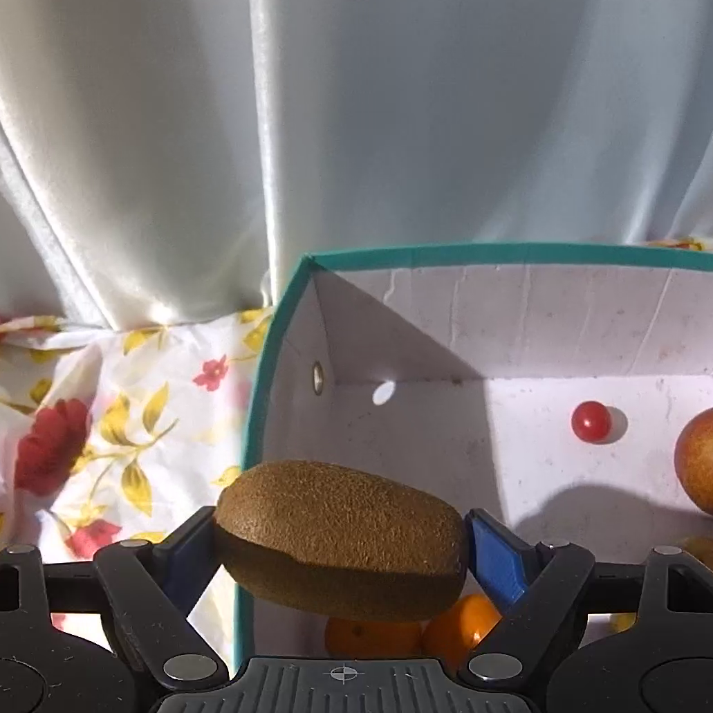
**Question:** If a depth map placed the kiwi at <326, 539> at the distance where the cherry tomato at <591, 420> really is, would the mapped distance for the kiwi at <326, 539> be too low or too high?
**Answer:** too high

**Question:** If a tracker's offset is estimated x minus true x (rightward positive), and it put the estimate on the cherry tomato at <591, 420> when the truth was the kiwi at <326, 539>, is the offset positive or negative?
**Answer:** positive

**Question:** A lid slides in horizontally and hides the cherry tomato at <591, 420> only after hiding the kiwi at <326, 539>. From which side of the image does it enter: right or left?
**Answer:** left

**Question:** If this image were a map with north pointing down, which of the kiwi at <326, 539> or the cherry tomato at <591, 420> would lie further north?
**Answer:** the kiwi

